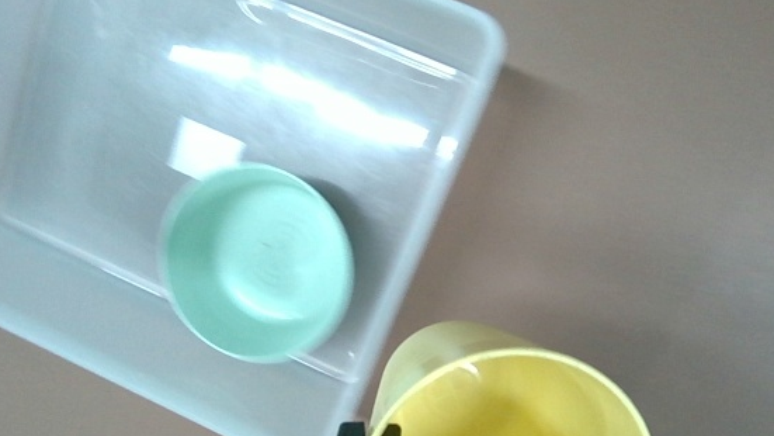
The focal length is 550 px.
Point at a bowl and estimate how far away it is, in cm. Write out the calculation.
Pixel: (257, 260)
Edges: (208, 173), (303, 352)
Apparent span = √((303 - 208)² + (352 - 173)²) = 203 px
Actual span ≈ 12.9 cm
Distance = focal length · actual span / apparent span = 550 · 12.9 / 203 = 35.0 cm
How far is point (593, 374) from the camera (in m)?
0.15
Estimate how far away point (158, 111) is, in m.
0.37
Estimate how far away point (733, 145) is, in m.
0.32
